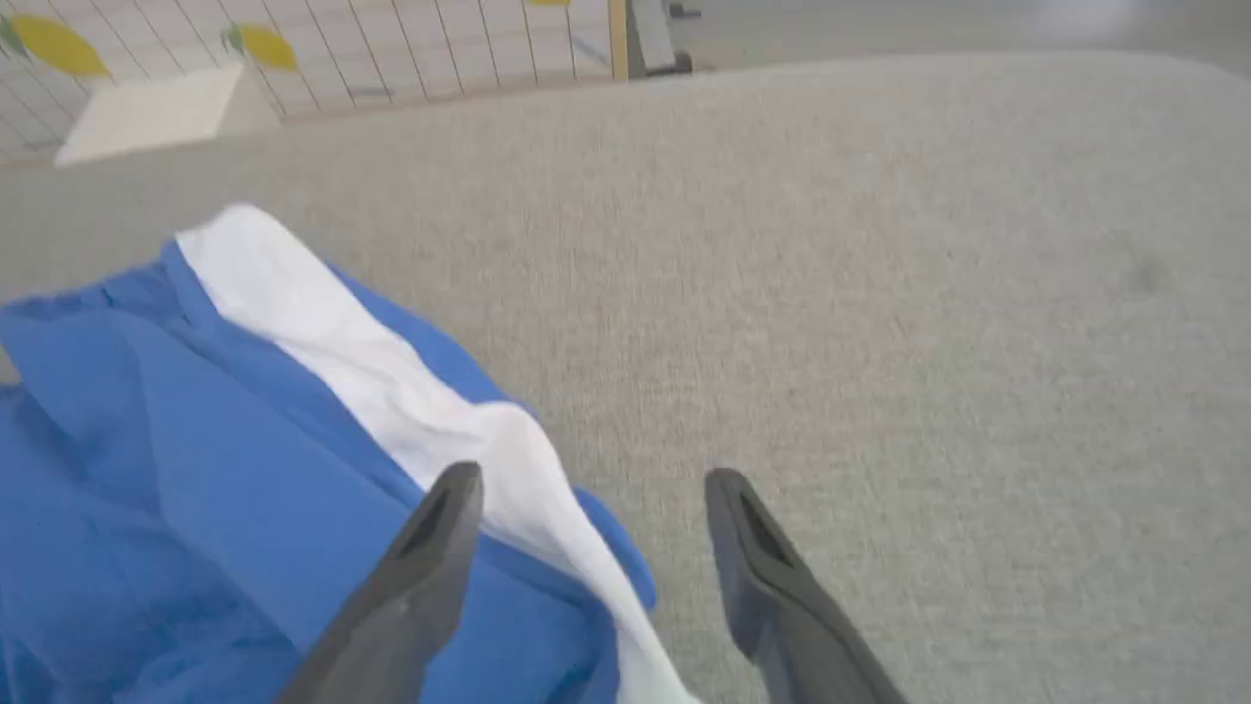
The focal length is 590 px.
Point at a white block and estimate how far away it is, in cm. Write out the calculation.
Position in the image: (146, 115)
Opposite edges: (72, 127), (262, 94)
Size in the image = √((262 − 72)² + (127 − 94)²) = 193 px
Physical size ≈ 23.8 cm
Distance from the camera = focal length × physical size / size in the image = 590 × 23.8 / 193 = 72.8 cm
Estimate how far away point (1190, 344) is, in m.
0.18
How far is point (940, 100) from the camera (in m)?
0.25
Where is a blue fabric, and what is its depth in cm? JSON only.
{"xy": [103, 529], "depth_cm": 15.4}
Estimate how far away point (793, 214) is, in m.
0.22
